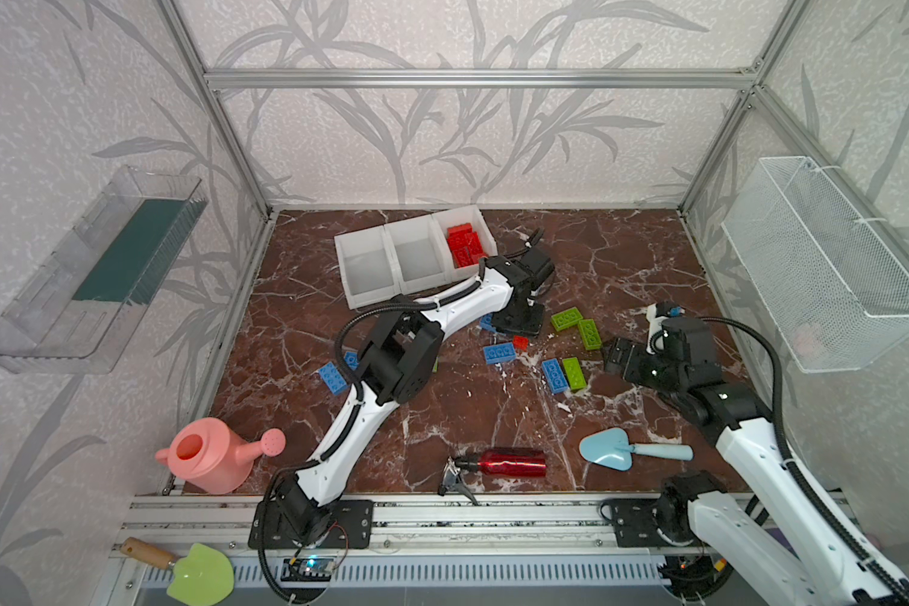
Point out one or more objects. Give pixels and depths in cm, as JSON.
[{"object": "white wire mesh basket", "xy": [820, 295], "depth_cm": 80.2}]
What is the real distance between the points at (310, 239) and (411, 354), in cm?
68.8
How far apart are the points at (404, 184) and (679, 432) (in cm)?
85.8
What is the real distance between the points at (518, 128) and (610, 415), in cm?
67.4
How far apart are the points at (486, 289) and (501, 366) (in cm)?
30.9
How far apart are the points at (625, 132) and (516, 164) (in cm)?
27.9
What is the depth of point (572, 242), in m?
1.161
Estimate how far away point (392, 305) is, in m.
0.618
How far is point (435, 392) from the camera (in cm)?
90.1
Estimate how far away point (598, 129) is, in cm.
109.3
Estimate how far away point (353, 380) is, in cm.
59.6
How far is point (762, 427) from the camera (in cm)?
53.1
